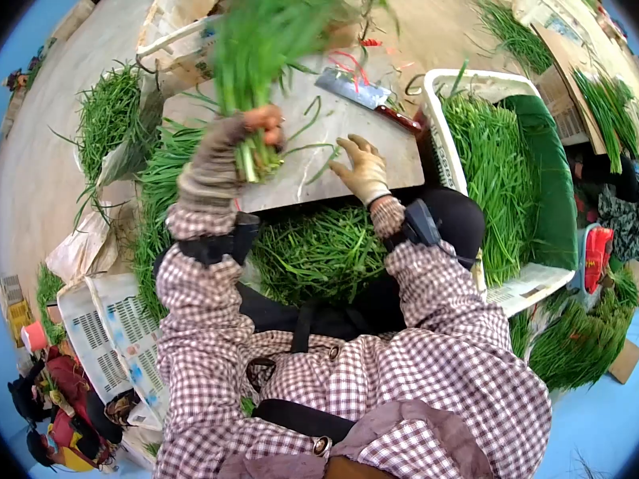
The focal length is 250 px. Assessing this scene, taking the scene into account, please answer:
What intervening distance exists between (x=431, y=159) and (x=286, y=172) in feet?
1.335

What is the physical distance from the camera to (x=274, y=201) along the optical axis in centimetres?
56.0

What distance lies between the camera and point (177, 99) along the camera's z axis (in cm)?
55.7

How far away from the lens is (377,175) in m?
0.408

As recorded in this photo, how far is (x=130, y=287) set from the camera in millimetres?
933

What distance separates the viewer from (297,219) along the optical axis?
2.227 feet

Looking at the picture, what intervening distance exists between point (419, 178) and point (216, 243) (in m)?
0.469

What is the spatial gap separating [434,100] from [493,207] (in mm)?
375

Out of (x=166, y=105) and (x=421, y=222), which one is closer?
(x=421, y=222)

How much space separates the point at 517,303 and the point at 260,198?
0.784 meters

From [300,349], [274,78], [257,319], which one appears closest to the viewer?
[274,78]

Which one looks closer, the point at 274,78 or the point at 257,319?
the point at 274,78

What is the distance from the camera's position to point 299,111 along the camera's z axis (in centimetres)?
54.2

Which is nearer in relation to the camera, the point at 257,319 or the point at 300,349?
the point at 300,349

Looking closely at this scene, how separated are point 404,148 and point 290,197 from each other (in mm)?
293

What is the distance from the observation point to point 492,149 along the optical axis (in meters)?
0.567

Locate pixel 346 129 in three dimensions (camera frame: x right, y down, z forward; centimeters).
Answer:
(6.5, -26.2, 54.0)

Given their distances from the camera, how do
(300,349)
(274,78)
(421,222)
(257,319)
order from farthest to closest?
1. (257,319)
2. (300,349)
3. (421,222)
4. (274,78)

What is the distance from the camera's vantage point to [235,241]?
299 millimetres

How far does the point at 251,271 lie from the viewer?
0.719 meters

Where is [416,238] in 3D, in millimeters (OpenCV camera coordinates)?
(148, -1, 353)

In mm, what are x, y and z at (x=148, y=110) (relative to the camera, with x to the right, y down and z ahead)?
(-651, -492, 664)

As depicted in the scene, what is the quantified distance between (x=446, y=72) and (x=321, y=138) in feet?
1.290
